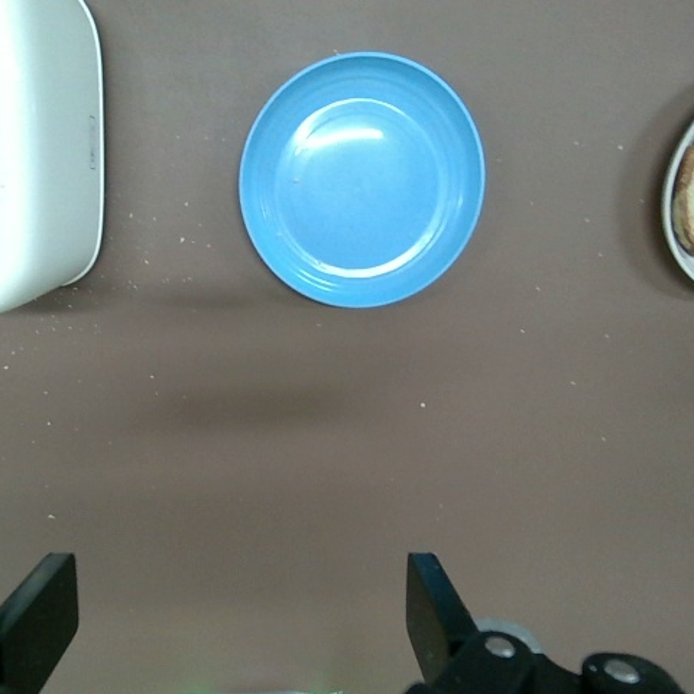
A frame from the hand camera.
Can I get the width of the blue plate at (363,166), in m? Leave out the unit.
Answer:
0.196
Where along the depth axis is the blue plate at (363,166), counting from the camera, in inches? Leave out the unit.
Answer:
18.2
